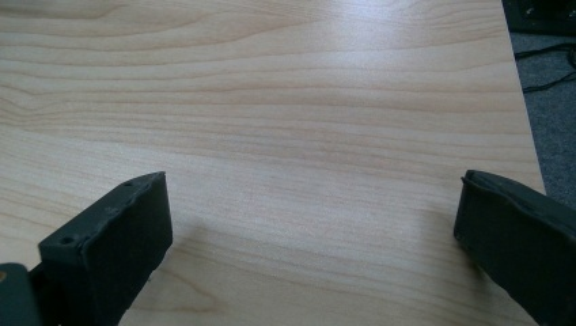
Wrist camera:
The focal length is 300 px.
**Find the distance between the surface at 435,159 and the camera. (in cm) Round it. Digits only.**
11

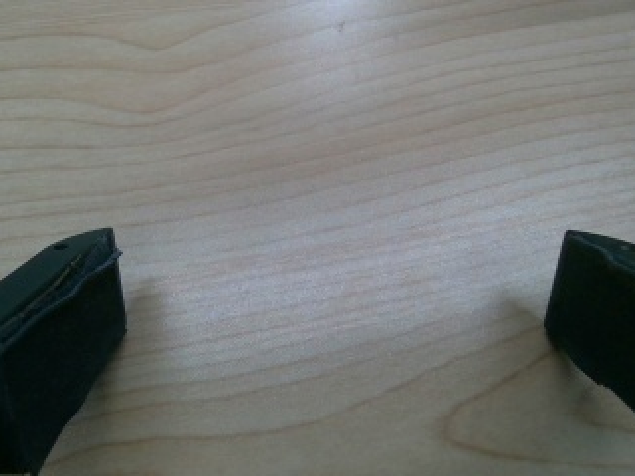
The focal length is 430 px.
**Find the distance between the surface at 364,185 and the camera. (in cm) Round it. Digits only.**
11

